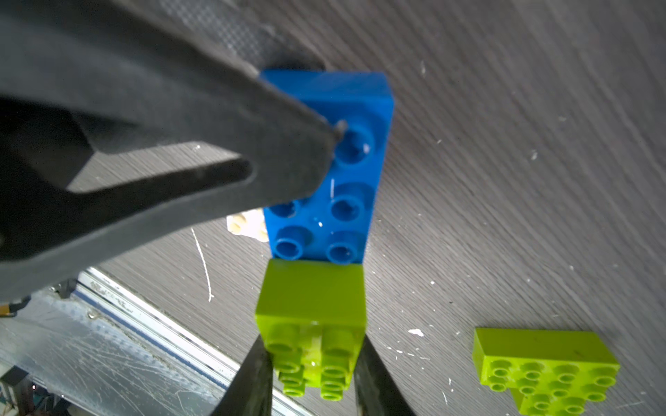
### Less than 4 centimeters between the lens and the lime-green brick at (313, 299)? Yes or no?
no

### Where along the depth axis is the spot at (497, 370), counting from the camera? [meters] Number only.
0.144

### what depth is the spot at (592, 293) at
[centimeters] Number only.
12.8

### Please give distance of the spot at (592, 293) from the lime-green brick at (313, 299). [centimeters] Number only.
16.2

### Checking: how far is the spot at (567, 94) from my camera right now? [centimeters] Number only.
8.9

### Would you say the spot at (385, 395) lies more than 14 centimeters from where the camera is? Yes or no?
no

